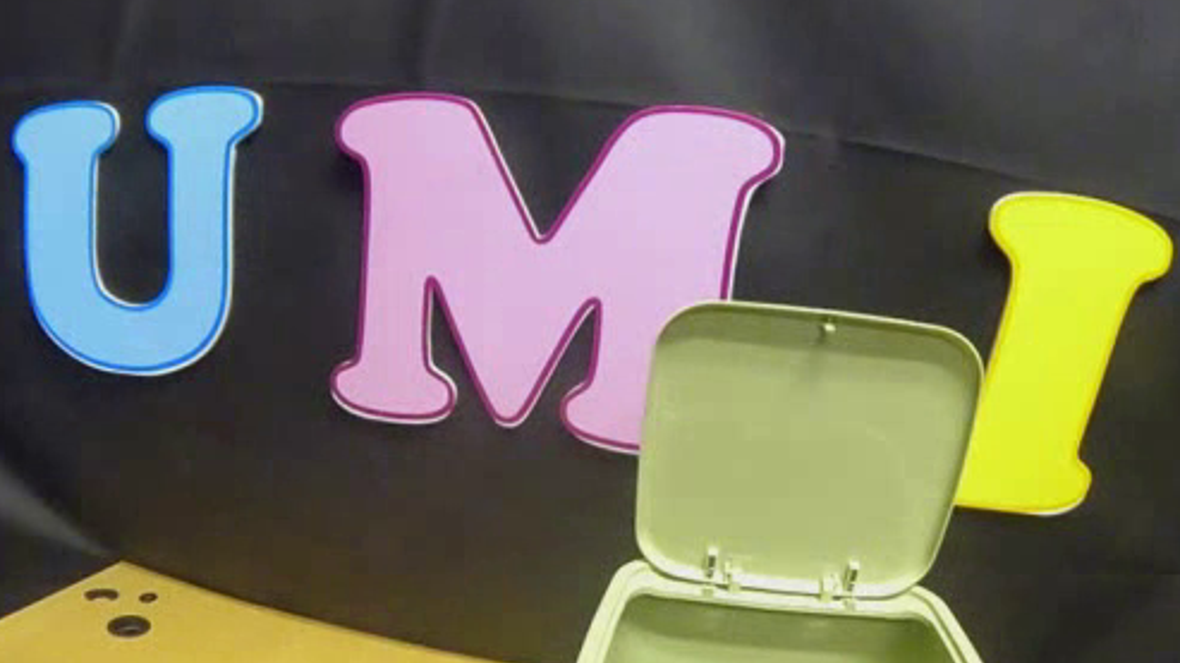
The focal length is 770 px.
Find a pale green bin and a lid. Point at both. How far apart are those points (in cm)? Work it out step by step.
Pale green bin: pixel (767, 618), depth: about 47.4 cm
Lid: pixel (810, 403), depth: about 42.9 cm
Difference across the image: about 16.0 cm
Depth difference = 47.4 - 42.9 = 4.5 cm
Straight-line distance = sqrt(difference across the image^2 + depth difference^2) = sqrt(16.0^2 + 4.5^2) = 16.6 cm
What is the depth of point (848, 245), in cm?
54.7
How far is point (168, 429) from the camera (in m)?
0.660
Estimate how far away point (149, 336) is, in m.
0.596
